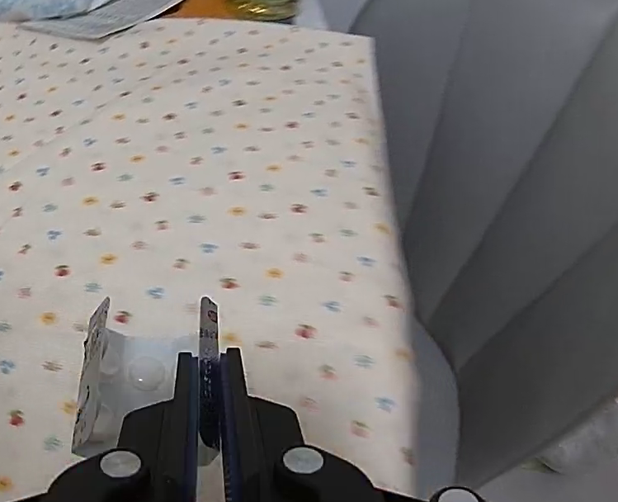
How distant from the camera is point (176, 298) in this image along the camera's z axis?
0.249 m

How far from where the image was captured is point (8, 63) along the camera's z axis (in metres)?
0.379

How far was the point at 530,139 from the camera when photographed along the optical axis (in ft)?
1.617

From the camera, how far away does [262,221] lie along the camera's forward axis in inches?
11.64

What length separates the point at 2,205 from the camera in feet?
0.877

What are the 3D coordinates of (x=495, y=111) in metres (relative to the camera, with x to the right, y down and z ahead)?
(0.208, -0.145, 0.511)

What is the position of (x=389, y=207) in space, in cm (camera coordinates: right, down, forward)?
(5.5, -2.8, 33.9)

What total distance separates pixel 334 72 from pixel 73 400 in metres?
0.355

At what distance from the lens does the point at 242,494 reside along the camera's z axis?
7.5 centimetres

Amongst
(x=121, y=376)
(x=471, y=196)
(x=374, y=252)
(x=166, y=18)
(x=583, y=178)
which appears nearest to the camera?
(x=121, y=376)

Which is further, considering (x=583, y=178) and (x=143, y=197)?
(x=583, y=178)

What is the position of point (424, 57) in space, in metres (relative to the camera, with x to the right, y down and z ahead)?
(0.136, -0.211, 0.528)

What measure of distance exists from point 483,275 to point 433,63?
0.789 feet

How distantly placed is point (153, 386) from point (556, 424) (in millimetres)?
415

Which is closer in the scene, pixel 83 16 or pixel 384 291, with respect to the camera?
pixel 384 291

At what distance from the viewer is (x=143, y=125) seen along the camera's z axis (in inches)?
13.41

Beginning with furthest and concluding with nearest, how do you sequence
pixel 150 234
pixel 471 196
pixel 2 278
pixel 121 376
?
pixel 471 196 → pixel 150 234 → pixel 2 278 → pixel 121 376

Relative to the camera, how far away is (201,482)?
0.627ft

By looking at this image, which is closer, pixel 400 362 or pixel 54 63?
pixel 400 362

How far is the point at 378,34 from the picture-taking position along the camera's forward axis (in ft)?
1.741

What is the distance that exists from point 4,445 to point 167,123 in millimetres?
247

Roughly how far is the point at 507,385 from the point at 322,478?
0.480 metres

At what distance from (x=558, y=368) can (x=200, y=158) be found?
1.204ft
